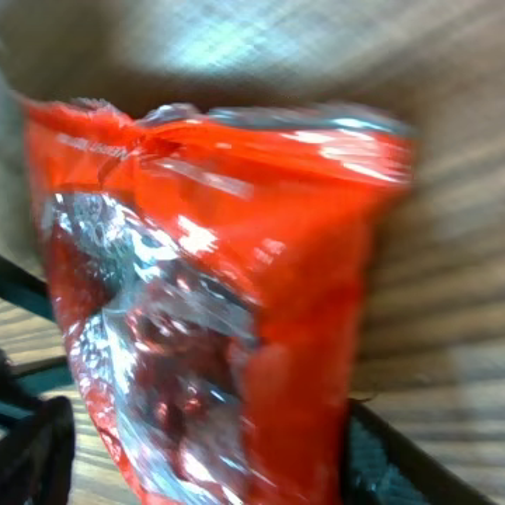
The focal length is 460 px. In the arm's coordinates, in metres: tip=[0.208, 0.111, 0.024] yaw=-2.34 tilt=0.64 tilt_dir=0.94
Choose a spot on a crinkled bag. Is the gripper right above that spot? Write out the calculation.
Crinkled bag: pixel (206, 211)
Spot straight below the gripper: (203, 419)
Error right in the image ≈ -0.010 m
Error up in the image ≈ 0.040 m
Image right, in the arm's axes = (cos(yaw), sin(yaw)) = (cos(-2.34), sin(-2.34)) = (-0.696, -0.718)
Image up, in the arm's axes = (-sin(yaw), cos(yaw)) = (0.718, -0.696)
Move = error right × image right + error up × image up = -0.010 × (-0.696, -0.718) + 0.040 × (0.718, -0.696) = (0.036, -0.021) m
Goal = tip + move = (0.208, 0.111) + (0.036, -0.021) = (0.244, 0.090) m
Length of the move = √(0.036² + (-0.021)²) = 0.042 m
Lined up (within 0.02 m)? 0.042 ≥ 0.02, so no
